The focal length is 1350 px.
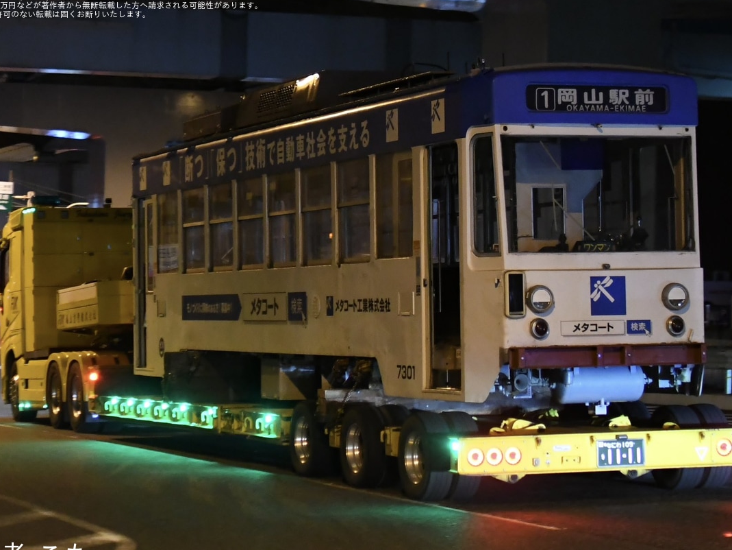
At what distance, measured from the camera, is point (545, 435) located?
10.9m

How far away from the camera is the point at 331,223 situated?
13.3 meters

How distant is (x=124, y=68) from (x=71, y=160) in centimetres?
3054

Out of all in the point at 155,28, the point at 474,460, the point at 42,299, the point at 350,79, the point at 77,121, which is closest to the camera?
the point at 474,460

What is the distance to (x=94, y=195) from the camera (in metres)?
43.9

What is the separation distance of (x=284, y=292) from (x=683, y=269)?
4.46m

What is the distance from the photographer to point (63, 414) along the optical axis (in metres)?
20.3

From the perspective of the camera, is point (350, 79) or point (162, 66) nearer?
point (350, 79)

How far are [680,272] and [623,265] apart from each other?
56cm

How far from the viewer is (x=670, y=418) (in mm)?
11801

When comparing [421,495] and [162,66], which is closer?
[421,495]

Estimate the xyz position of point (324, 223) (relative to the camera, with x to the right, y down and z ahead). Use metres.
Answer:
(-0.42, -0.52, 13.45)

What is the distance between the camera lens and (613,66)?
11.6 meters

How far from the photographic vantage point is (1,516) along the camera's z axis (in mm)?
11097

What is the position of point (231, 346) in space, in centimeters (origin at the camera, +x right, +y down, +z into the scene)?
(-153, 81, 1528)

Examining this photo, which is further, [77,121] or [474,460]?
[77,121]

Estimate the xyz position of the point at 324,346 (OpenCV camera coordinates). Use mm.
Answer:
(-413, 708, 13352)

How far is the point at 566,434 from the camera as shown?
1092 cm

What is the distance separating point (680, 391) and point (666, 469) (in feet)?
2.34

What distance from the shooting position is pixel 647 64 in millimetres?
26009

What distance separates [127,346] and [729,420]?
8.83 m

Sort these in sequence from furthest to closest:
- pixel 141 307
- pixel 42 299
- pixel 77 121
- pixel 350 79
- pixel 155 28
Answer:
pixel 77 121
pixel 155 28
pixel 42 299
pixel 141 307
pixel 350 79

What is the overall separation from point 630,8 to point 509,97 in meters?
15.6
